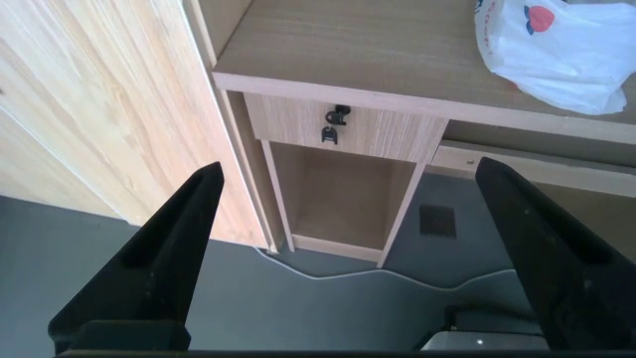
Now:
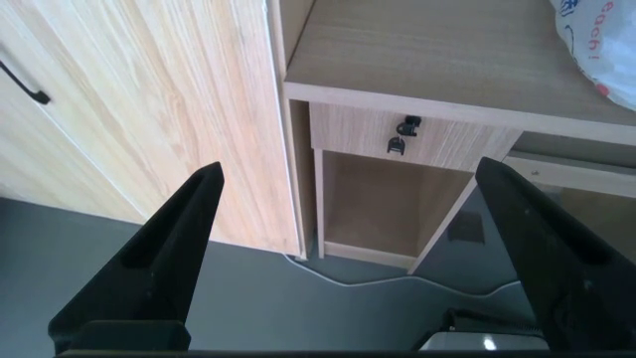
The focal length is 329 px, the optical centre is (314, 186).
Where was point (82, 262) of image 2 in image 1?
[56, 255]
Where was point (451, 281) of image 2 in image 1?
[419, 274]
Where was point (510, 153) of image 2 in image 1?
[442, 142]
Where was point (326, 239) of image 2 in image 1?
[293, 232]
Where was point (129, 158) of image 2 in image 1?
[88, 150]
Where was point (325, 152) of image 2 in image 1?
[272, 143]
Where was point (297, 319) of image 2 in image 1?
[264, 311]
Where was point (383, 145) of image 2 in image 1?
[318, 135]
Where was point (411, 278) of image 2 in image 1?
[381, 272]
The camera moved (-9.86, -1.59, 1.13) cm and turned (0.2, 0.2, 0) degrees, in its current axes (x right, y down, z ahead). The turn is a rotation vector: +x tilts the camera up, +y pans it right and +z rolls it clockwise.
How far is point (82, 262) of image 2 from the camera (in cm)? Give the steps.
Same point in image 1: (56, 255)
Lens distortion: small
With the camera's turn undone = (56, 255) rotated by (-0.2, -0.2, 0) degrees = (54, 256)
Shift in x = 54 - 82 = -28 px
Pixels from centre = 54 - 314 = -260 px
Depth = (focal length * move right - pixels from centre * move ahead) / shift = (329 * (-9.86) - (-260) * 1.13) / (-28) = (-3243.94 - (-293.8)) / (-28) = -2950.14 / (-28) = 105.4 cm
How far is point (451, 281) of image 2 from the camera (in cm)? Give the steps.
Same point in image 1: (419, 274)
Lens distortion: small
With the camera's turn undone = (419, 274) rotated by (-0.2, -0.2, 0) degrees = (418, 275)
Shift in x = 418 - 451 = -33 px
Pixels from centre = 418 - 314 = 104 px
Depth = (focal length * move right - pixels from centre * move ahead) / shift = (329 * (-9.86) - 104 * 1.13) / (-33) = (-3243.94 - 117.52) / (-33) = -3361.46 / (-33) = 101.9 cm
